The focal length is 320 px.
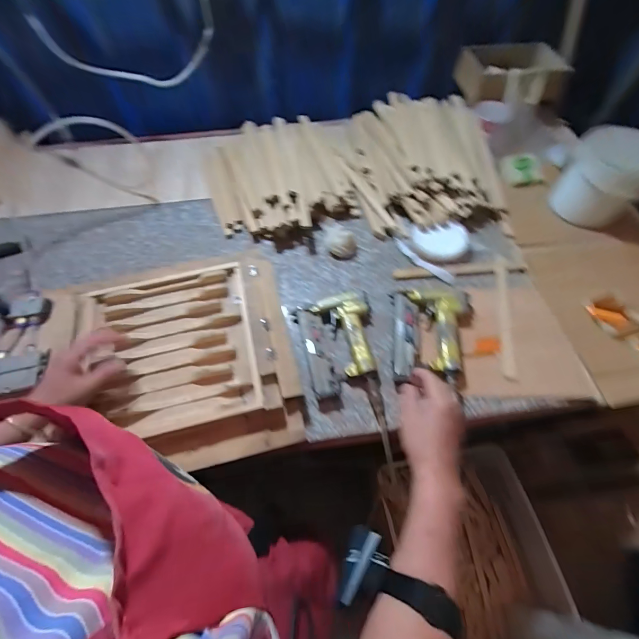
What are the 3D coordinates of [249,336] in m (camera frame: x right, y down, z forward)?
(-0.120, 0.030, 0.555)

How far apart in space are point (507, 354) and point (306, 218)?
1.580 feet

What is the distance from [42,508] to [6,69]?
3.196 feet

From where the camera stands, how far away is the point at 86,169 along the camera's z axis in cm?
85.2

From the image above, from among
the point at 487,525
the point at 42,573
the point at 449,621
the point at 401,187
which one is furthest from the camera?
the point at 487,525

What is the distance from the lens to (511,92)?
2.654 ft

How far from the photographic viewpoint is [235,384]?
51.6 cm

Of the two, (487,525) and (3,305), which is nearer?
(3,305)

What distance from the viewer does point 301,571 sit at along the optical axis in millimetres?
457

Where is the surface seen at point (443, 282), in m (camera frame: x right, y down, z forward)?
(0.259, -0.078, 0.670)

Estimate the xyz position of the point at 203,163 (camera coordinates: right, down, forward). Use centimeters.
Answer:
(-30.2, -40.4, 83.5)

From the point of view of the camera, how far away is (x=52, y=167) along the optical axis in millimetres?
860

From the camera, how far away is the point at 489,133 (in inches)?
31.93

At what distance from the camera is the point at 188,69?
78.8 centimetres

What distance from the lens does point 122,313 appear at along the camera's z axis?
1.938 ft

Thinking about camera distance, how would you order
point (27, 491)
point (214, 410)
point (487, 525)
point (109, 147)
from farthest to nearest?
point (487, 525) > point (109, 147) > point (214, 410) > point (27, 491)

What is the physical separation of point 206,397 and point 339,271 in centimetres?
36.7

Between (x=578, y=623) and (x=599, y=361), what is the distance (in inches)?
21.79

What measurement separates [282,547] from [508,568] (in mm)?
889

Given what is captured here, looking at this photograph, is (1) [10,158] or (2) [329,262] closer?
(2) [329,262]

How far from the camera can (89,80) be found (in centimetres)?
76.9

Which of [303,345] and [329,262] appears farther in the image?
[329,262]

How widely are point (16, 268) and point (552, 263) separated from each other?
114.3cm
